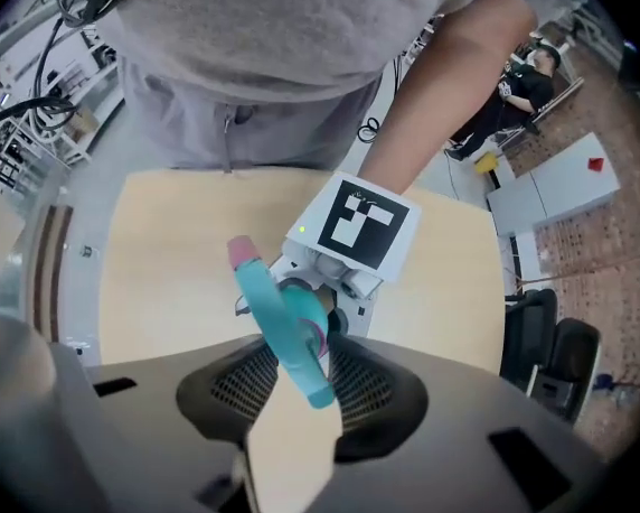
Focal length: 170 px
Of the surface at column 185, row 285 and the surface at column 261, row 162, which sits deeper in the scene? Reply in plain English.
=> The surface at column 261, row 162, it's more distant.
How far off is the surface at column 177, row 244 from whoever took this picture? Reply in plain English.
=> 23.6 centimeters or so.
What depth would a depth sensor at the camera report for the surface at column 232, row 220? Reply in plain English.
=> 26.4 centimeters, roughly.
Where along the depth axis is the surface at column 214, row 223, counting from the camera? Reply in plain English.
=> It's 25.6 centimeters away.
Work out how far the surface at column 339, row 134 is from the camera's viewpoint. Reply in plain English.
=> Roughly 25.0 centimeters from the viewpoint.
How far away does the surface at column 306, row 193 sit from the point where this was shot? Reply in plain English.
=> It's 29.8 centimeters away.
So how far is the surface at column 339, row 134 from the surface at column 185, row 285? Reply in plain English.
=> About 36.3 centimeters.
